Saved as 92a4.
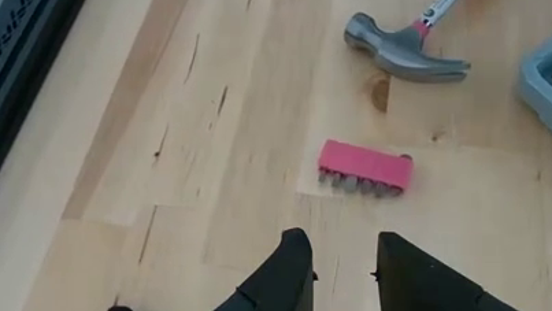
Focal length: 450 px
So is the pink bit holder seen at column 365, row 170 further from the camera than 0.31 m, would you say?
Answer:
no
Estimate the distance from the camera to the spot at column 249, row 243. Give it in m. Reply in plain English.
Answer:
I'd estimate 0.237 m.
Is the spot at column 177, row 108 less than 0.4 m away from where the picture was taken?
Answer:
yes
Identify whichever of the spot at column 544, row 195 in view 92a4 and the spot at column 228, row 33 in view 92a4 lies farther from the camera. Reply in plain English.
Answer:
The spot at column 228, row 33 in view 92a4, I'd say.
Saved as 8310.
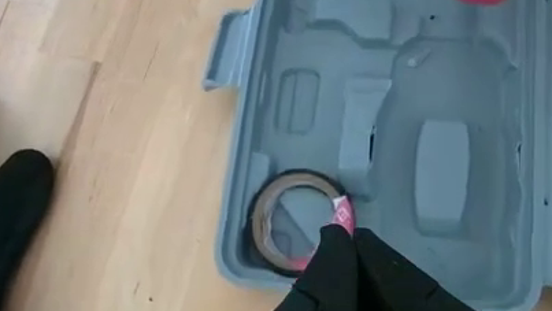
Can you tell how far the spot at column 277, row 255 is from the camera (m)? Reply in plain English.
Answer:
The depth is 0.178 m.
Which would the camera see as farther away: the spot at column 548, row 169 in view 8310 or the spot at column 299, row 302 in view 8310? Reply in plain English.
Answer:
The spot at column 548, row 169 in view 8310 lies farther out.
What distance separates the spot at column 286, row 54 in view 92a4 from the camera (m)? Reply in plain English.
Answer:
It's 0.292 m away.
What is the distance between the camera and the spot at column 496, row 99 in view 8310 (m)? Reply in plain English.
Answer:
I'd estimate 0.188 m.
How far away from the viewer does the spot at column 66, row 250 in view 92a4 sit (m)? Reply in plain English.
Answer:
It's 0.251 m away.
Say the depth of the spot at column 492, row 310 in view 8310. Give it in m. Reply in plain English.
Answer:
Looks like 0.159 m.
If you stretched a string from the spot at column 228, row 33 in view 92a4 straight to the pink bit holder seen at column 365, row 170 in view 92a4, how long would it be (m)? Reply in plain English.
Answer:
About 0.140 m apart.
